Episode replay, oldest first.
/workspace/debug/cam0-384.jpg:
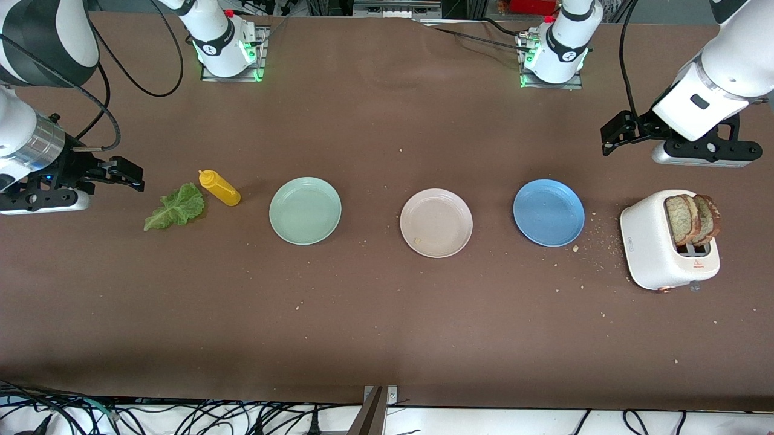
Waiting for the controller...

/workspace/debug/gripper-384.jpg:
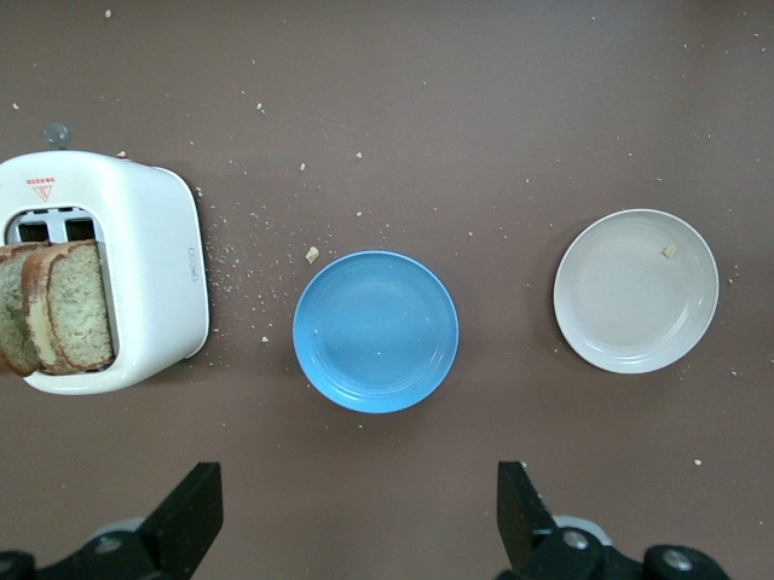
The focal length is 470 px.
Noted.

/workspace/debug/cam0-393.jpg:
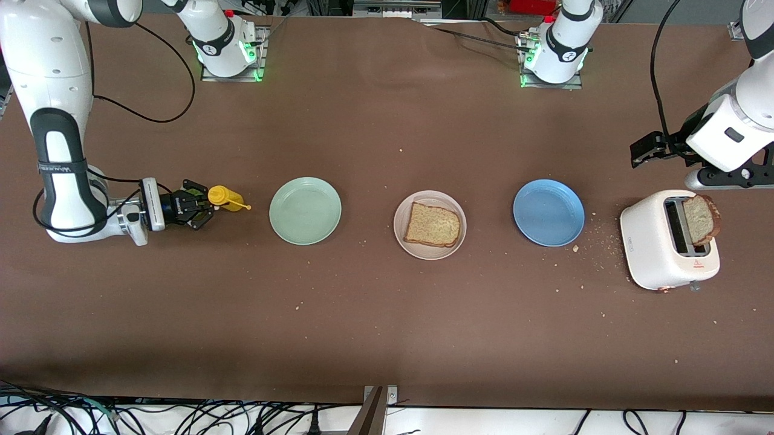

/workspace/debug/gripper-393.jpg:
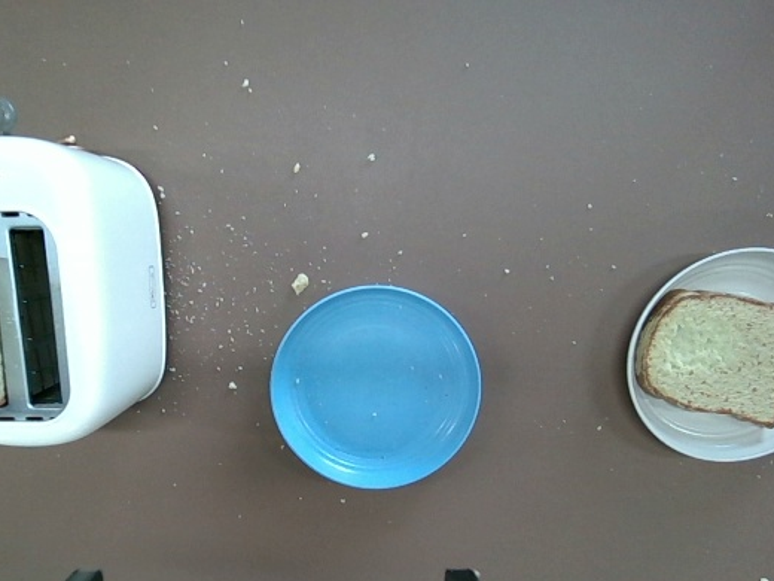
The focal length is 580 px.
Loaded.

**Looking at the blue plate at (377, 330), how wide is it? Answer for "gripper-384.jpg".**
7.8 inches

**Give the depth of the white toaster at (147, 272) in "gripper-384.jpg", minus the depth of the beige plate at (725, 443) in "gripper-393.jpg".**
-4.6 inches

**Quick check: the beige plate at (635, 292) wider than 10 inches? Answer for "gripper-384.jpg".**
No

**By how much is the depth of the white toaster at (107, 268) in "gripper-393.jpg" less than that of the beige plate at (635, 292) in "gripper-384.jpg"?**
5.8 inches

